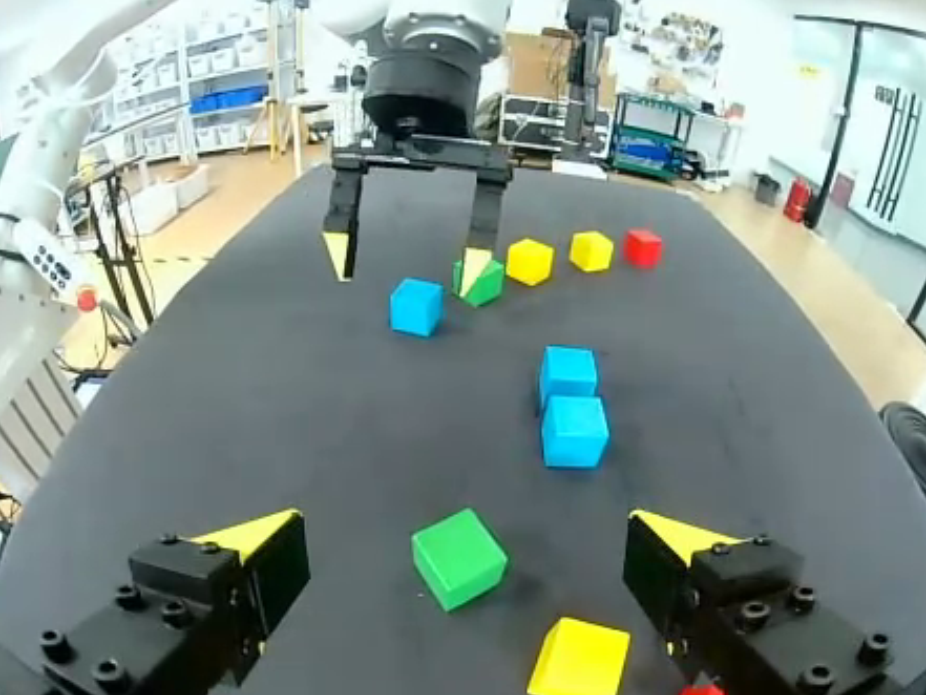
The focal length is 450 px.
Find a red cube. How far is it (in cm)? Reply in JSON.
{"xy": [643, 246], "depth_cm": 44.3}
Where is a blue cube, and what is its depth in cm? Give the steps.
Position in the image: (574, 418)
Edge pixels: (575, 397), (575, 467)
Size in pixels = 467 - 397 = 70 px
Physical size ≈ 3.9 cm
Depth = focal length · physical size / size in pixels = 450 · 3.9 / 70 = 25.1 cm
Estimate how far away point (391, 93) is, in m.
0.220
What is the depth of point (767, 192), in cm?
374.5
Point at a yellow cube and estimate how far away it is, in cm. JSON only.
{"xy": [578, 672], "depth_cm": 13.1}
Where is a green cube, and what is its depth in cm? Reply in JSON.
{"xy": [456, 555], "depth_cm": 16.9}
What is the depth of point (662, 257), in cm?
48.1
